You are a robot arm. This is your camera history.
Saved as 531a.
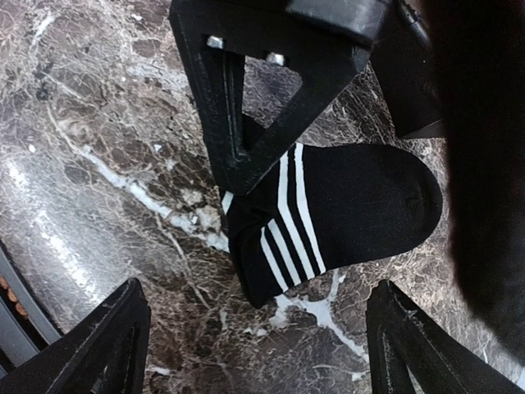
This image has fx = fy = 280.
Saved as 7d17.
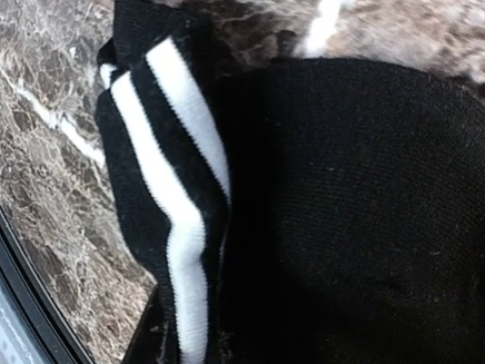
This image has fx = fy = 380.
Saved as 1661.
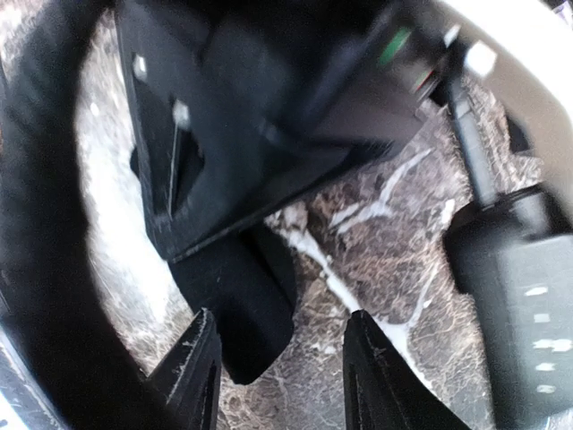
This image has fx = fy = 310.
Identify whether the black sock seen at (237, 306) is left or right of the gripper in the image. left
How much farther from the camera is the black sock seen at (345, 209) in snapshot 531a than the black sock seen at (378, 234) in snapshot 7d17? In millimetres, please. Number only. 108
